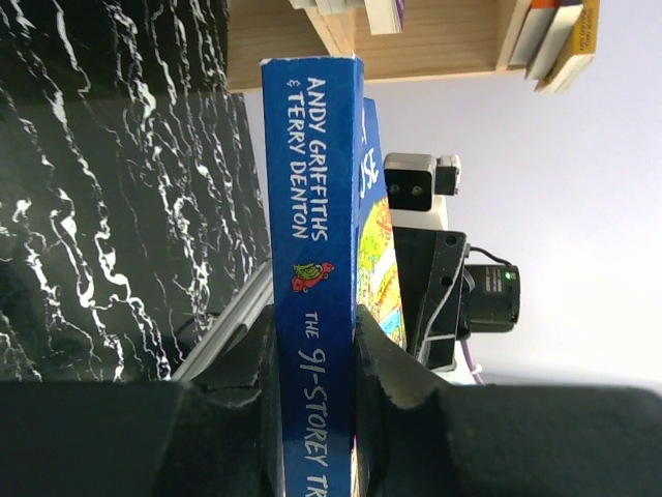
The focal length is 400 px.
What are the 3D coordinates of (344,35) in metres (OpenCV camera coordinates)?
(0.017, -0.292, 0.541)

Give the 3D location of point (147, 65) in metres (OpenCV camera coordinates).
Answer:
(-0.224, -0.225, 0.482)

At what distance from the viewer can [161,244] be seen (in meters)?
0.522

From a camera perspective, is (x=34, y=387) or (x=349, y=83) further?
(x=349, y=83)

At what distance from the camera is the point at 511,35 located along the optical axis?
460mm

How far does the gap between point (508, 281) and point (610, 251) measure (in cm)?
51.1

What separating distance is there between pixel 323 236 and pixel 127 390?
80mm

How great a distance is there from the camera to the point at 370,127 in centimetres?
17.0

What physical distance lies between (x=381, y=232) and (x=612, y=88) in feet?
2.138

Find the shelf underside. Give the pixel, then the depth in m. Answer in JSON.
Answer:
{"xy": [434, 42], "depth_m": 0.570}

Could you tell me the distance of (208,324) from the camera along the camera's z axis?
63.8 cm

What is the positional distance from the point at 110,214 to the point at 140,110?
0.437 feet

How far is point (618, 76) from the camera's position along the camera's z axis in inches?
23.87

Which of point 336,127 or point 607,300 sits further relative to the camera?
point 607,300

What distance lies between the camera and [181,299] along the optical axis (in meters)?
0.566

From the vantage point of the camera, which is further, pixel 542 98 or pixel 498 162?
pixel 498 162

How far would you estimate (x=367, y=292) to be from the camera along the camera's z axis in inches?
6.40

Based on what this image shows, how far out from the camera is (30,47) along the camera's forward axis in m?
0.345
